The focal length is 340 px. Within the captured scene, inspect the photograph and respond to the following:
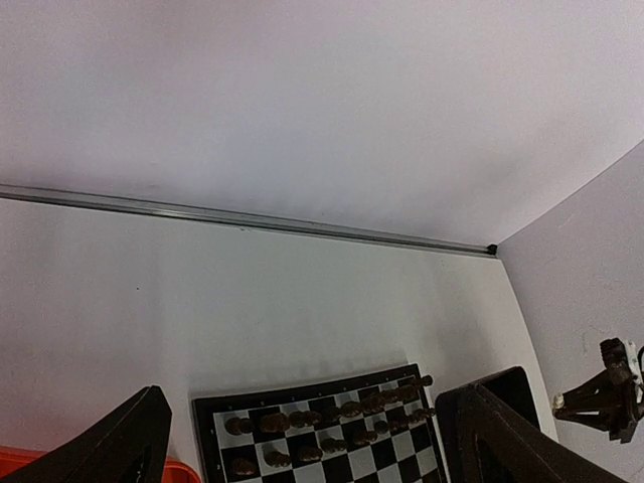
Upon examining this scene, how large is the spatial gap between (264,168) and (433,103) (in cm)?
19.9

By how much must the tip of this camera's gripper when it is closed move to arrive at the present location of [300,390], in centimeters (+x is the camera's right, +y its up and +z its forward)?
(-1.2, -10.0, 22.1)

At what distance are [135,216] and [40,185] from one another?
0.405 feet

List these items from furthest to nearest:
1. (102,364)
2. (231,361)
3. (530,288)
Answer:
(530,288)
(231,361)
(102,364)

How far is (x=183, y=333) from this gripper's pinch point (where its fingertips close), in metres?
0.242

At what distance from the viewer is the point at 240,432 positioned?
0.814 feet

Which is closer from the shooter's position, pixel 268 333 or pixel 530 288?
pixel 268 333

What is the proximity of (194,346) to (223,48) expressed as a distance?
0.263 metres

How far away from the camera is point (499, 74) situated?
1.006ft

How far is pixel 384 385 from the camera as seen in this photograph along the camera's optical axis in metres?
0.364

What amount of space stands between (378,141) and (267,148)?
12.6 cm

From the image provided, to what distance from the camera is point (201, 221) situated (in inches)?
15.15

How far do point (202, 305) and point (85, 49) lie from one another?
10.13 inches

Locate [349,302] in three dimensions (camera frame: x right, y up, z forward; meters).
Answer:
(0.047, -0.083, 0.426)

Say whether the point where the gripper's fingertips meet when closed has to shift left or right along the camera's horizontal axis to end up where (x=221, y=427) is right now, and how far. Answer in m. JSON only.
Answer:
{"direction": "left", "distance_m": 0.078}

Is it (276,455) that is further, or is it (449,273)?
(449,273)

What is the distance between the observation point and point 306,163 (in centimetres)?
38.0

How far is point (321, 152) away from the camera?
0.370m

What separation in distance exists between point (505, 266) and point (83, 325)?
833 mm

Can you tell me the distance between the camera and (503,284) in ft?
2.237

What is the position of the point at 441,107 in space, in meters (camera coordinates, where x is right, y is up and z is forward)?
(0.141, 0.141, 0.338)

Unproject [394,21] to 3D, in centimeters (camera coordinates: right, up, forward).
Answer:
(6.9, 17.8, 24.1)

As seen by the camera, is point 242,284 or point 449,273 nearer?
point 242,284

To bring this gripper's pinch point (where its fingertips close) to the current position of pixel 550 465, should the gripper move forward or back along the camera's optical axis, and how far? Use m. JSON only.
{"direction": "back", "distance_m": 0.046}

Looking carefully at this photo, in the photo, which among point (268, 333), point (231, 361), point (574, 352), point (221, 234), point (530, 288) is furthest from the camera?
point (530, 288)

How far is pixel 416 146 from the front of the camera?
0.391 metres

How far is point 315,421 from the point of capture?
0.872ft
